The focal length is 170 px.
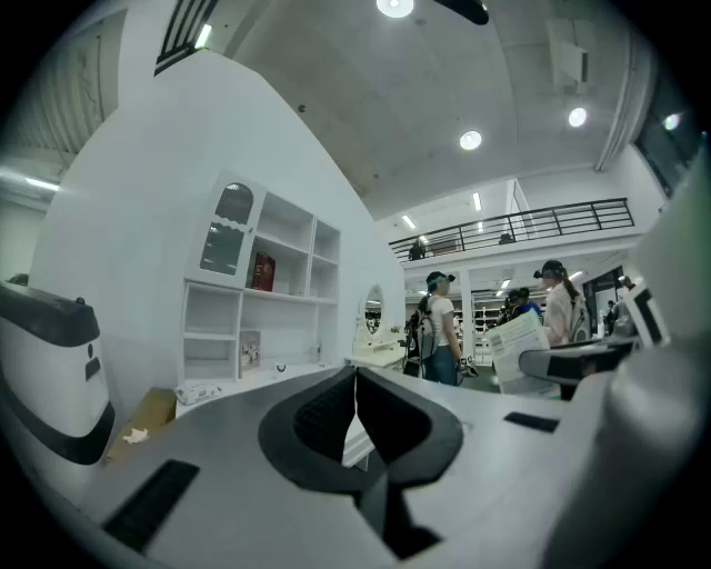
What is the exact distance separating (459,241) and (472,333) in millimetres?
2776

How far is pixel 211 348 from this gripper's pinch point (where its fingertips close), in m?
1.16

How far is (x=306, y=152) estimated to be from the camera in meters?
1.51

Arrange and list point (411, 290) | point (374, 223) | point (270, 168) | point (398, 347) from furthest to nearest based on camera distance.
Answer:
1. point (411, 290)
2. point (374, 223)
3. point (398, 347)
4. point (270, 168)

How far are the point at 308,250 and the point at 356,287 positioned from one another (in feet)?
2.95

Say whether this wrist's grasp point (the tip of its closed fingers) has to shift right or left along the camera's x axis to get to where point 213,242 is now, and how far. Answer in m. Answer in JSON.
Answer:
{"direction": "left", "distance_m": 0.723}

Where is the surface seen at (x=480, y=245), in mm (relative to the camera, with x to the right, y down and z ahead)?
(3618, -1143, 4136)

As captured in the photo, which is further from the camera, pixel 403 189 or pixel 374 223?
pixel 403 189

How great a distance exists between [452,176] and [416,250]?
9.202ft

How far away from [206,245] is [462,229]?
584.1 cm

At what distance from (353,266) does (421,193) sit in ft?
16.06

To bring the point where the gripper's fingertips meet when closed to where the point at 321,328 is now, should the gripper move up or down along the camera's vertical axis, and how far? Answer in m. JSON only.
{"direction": "down", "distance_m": 0.327}

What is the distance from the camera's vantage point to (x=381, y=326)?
2272mm

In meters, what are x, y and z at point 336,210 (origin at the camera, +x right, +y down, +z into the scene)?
(-0.217, -0.838, 1.801)

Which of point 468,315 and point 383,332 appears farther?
point 468,315

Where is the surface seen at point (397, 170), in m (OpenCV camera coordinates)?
(1.373, -3.744, 4.810)

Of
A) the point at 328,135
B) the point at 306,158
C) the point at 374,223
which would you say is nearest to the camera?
the point at 306,158

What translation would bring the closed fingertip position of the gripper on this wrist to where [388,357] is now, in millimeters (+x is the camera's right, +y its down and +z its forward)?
(345, 727, 1586)

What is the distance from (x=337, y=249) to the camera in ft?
4.69

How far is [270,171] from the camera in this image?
1.16 meters

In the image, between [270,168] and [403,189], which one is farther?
[403,189]

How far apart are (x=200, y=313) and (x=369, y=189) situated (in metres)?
6.31

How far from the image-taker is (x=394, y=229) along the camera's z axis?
6555 millimetres

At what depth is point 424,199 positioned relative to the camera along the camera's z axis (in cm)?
517.9

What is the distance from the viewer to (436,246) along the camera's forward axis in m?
5.05

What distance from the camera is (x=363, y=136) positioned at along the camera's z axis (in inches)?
146.07

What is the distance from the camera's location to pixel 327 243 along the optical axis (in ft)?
5.02
